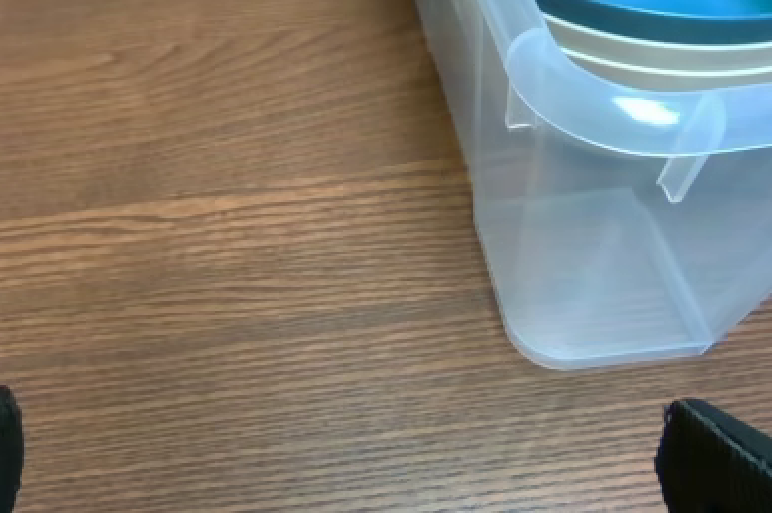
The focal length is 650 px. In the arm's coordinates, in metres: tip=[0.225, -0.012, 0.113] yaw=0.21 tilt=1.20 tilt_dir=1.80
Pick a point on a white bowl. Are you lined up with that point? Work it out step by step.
White bowl: pixel (652, 55)
Where the gripper would land if it went straight down: below the image
Offset right in the image ~ 0.105 m
Offset up in the image ~ 0.145 m
Image right, in the arm's axes = (cos(yaw), sin(yaw)) = (cos(0.21), sin(0.21)) = (0.978, 0.208)
Image up, in the arm's axes = (-sin(yaw), cos(yaw)) = (-0.208, 0.978)
Move = offset right * image right + offset up * image up = 0.105 * (0.978, 0.208) + 0.145 * (-0.208, 0.978) = (0.073, 0.164) m
New position = tip + move = (0.225, -0.012) + (0.073, 0.164) = (0.298, 0.152) m
Length of the move = sqrt(0.073**2 + 0.164**2) = 0.180 m
Lined up (within 0.02 m)? 0.180 >= 0.02, so no
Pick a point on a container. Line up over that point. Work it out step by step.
Container: pixel (648, 231)
Where the gripper would land if it went straight down: below the image
Offset right in the image ~ 0.080 m
Offset up in the image ~ 0.070 m
Image right, in the arm's axes = (cos(yaw), sin(yaw)) = (cos(0.21), sin(0.21)) = (0.978, 0.208)
Image up, in the arm's axes = (-sin(yaw), cos(yaw)) = (-0.208, 0.978)
Move = offset right * image right + offset up * image up = 0.080 * (0.978, 0.208) + 0.070 * (-0.208, 0.978) = (0.064, 0.085) m
New position = tip + move = (0.225, -0.012) + (0.064, 0.085) = (0.289, 0.073) m
Length of the move = sqrt(0.064**2 + 0.085**2) = 0.106 m
Lined up before moving (within 0.02 m)? 0.106 >= 0.02, so no
